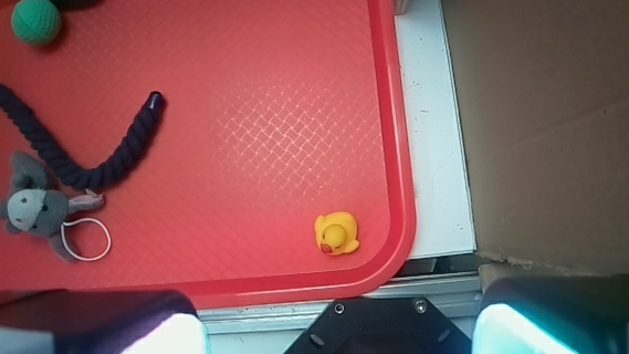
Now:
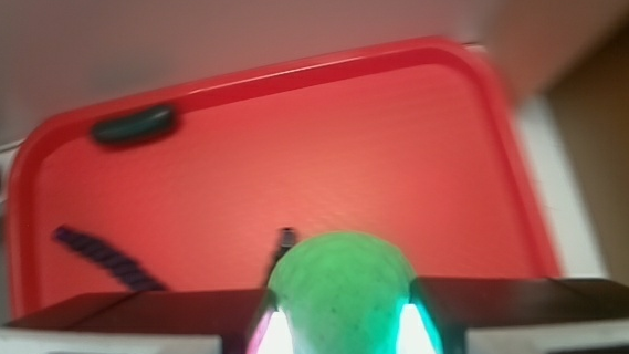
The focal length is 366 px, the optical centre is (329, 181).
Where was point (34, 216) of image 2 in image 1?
out of view
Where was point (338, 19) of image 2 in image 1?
out of view
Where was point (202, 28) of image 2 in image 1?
out of view
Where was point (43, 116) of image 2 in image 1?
out of view
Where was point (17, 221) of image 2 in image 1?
out of view
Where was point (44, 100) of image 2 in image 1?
out of view
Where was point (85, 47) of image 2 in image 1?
out of view
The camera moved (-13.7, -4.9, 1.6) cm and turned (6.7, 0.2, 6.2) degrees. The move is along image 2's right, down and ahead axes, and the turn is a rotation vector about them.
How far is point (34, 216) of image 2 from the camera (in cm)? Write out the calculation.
Same point in image 1: out of view, so can't triangulate
Depth by eye ~ 28.9 cm
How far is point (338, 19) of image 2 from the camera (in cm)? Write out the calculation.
Same point in image 1: out of view, so can't triangulate
Depth by eye ~ 27.2 cm
